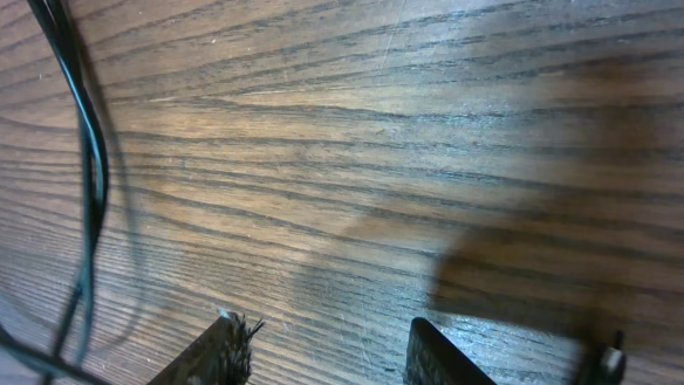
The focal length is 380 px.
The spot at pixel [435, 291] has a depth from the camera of 0.103 meters.
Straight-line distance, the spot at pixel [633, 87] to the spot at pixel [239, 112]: 0.096 meters.
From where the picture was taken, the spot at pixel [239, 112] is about 0.114 meters away.
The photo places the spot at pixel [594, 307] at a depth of 0.087 meters.
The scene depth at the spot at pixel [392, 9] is 0.088 meters.
